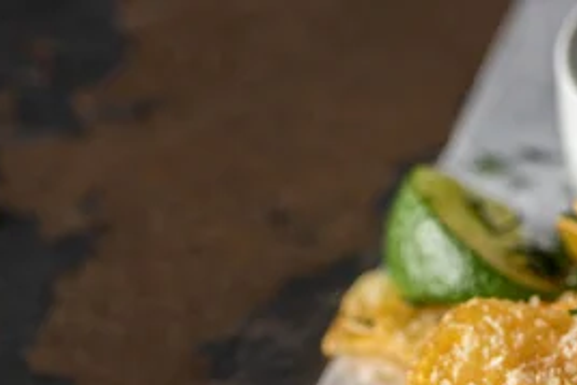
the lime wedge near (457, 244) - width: 2.5cm
